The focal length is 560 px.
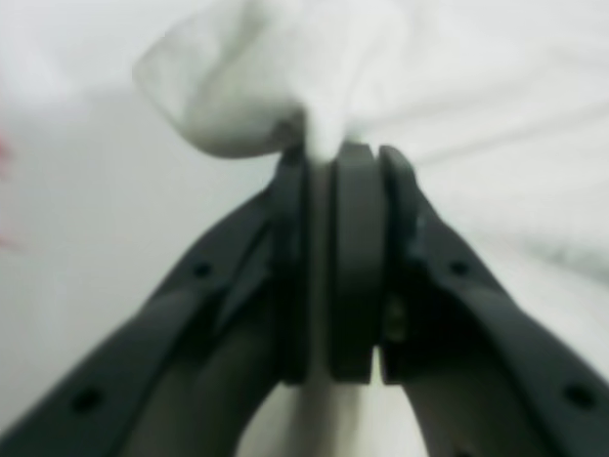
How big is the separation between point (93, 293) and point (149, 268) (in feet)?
0.090

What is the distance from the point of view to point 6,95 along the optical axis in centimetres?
26.1

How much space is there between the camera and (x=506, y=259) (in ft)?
0.602

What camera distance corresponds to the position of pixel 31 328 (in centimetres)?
24.6

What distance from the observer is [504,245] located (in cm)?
18.4

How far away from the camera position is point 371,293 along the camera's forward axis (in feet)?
0.301

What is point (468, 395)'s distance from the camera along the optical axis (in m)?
0.075

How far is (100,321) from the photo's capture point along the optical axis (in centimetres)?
24.1

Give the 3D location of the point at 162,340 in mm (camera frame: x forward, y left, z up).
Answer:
(71, 18, -14)

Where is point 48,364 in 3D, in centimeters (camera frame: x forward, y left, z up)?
(24.3, 10.7, -5.7)

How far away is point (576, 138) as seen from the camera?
0.602 ft

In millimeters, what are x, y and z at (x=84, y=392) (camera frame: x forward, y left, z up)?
(65, 25, -19)

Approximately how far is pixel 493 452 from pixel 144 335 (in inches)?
1.82

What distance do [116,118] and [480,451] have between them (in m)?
0.219

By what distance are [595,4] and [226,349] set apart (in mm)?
185

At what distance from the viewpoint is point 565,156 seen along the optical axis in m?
0.184
